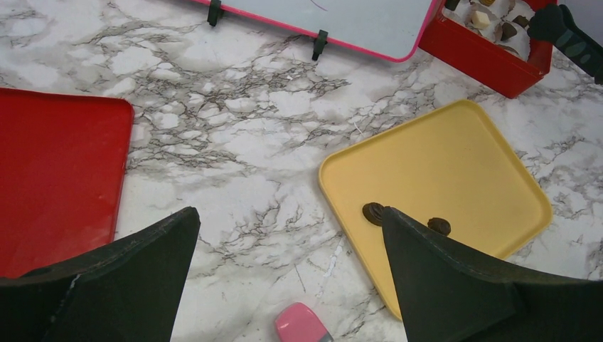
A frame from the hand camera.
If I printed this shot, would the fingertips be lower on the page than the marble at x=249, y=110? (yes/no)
Yes.
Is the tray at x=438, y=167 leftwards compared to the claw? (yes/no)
No.
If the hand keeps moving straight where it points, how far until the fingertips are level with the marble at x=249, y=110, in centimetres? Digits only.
24.2
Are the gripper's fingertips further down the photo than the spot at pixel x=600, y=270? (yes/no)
No.
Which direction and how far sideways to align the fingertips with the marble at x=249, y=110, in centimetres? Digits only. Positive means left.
+6.1
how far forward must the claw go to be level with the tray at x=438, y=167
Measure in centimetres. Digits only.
20.4
